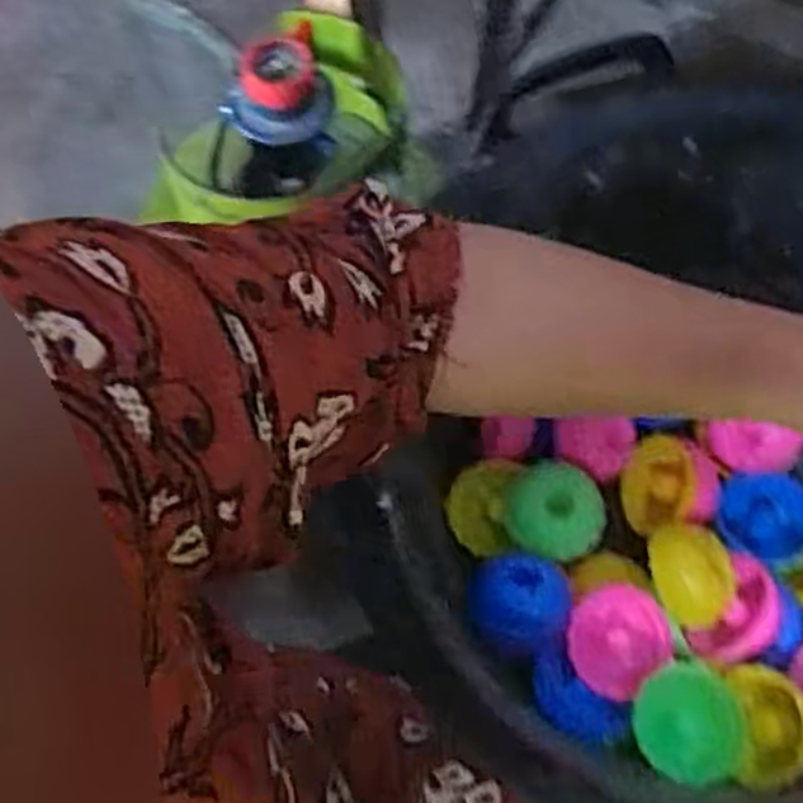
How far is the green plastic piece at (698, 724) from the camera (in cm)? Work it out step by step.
Endpoints: (690, 660), (691, 787)
Physical size ≈ 7.0 cm
Apparent size = √((691 - 690)² + (787 - 660)²) = 127 px
Focal length ≈ 990 px
Distance = focal length × physical size / apparent size = 990 × 7.0 / 127 = 54.6 cm
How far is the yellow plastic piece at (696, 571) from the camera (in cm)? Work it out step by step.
Endpoints: (691, 524), (691, 632)
Physical size ≈ 6.3 cm
Apparent size = 632 - 524 = 108 px
Distance = focal length × physical size / apparent size = 990 × 6.3 / 108 = 57.8 cm
